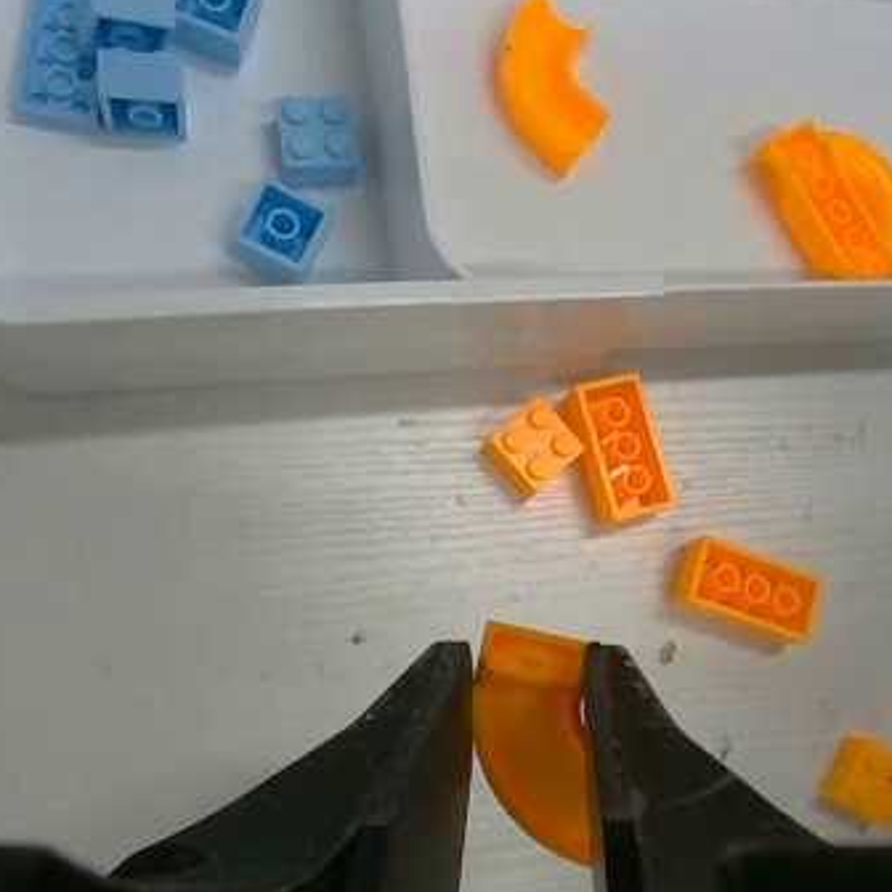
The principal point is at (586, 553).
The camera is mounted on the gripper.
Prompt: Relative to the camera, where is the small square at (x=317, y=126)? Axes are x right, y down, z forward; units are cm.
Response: (-5.7, -9.1, 22.0)

